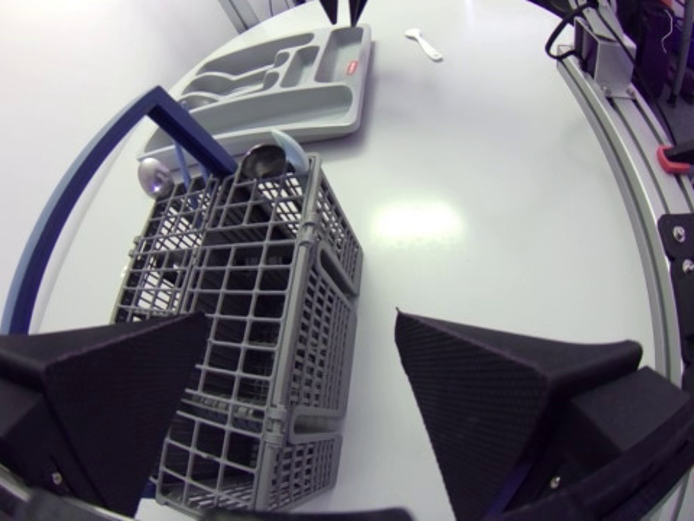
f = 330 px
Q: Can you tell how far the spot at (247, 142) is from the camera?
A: 15 in.
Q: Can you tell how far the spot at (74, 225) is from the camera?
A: 20 in.
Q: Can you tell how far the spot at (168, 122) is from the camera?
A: 6 in.
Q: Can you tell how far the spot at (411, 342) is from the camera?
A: 4 in.
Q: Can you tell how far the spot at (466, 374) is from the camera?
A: 3 in.
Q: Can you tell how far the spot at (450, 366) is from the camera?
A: 3 in.
